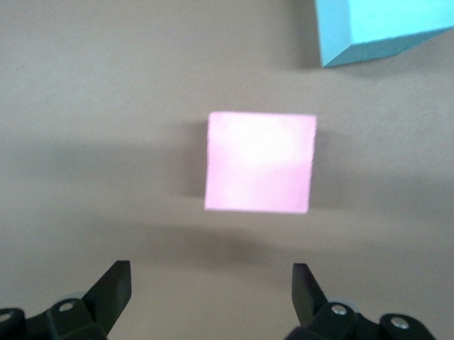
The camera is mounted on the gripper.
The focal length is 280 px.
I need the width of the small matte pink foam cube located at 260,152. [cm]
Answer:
6.0 centimetres
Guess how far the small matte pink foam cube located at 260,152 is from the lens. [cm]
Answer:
15.9 centimetres
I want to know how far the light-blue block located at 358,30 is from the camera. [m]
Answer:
0.153 metres
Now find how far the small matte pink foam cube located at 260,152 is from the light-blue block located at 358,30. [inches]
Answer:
3.5 inches
